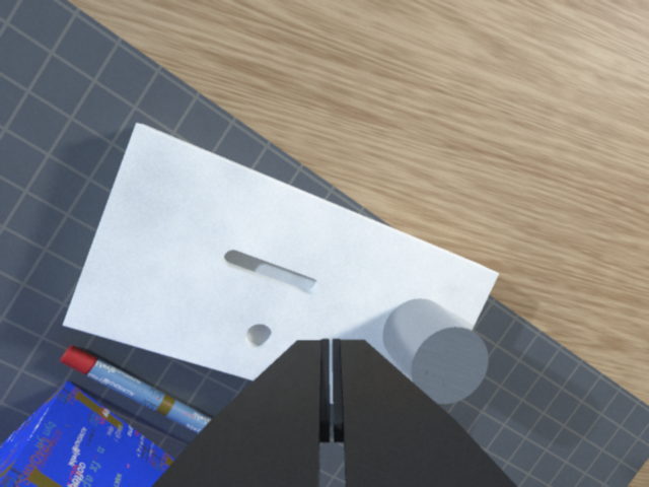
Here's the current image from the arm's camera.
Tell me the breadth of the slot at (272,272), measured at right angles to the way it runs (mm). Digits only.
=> 8
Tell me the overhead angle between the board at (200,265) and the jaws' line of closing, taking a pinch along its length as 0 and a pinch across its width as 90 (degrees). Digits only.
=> 24
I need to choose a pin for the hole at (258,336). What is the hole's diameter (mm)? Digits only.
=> 12
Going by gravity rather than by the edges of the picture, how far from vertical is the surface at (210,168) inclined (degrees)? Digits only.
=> 90
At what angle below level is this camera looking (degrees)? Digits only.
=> 73
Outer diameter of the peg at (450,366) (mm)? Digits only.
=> 35
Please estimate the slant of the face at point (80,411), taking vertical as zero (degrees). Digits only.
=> 0
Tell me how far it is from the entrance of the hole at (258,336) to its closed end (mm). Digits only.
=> 6
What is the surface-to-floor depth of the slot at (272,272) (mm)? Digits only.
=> 8
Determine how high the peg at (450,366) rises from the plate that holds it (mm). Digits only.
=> 37
